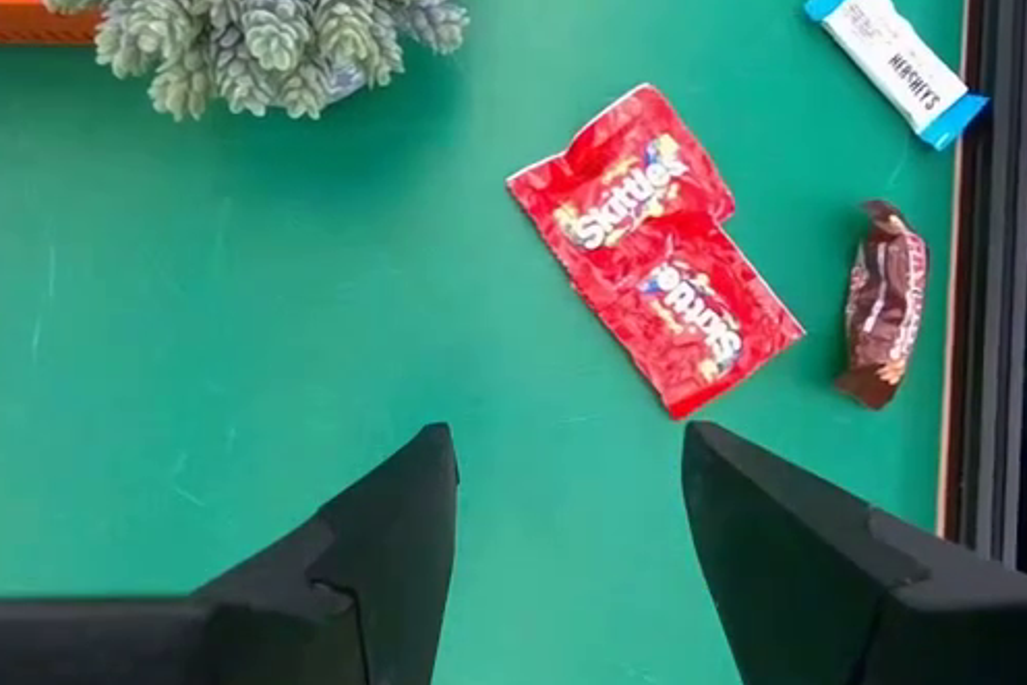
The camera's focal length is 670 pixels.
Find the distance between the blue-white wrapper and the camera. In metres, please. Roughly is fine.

0.31 meters

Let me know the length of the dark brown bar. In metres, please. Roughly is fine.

0.09 meters

